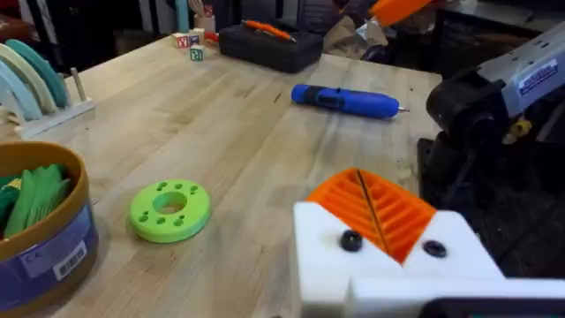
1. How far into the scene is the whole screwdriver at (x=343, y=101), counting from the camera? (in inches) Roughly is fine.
About 24 inches from the camera.
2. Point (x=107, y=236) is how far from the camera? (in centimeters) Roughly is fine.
35 centimeters from the camera.
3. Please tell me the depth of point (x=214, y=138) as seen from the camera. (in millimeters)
About 520 millimeters.
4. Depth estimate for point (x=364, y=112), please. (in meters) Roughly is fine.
About 0.61 meters from the camera.
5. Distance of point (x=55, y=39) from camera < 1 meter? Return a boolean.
false
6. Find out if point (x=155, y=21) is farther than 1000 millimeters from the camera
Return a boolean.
true
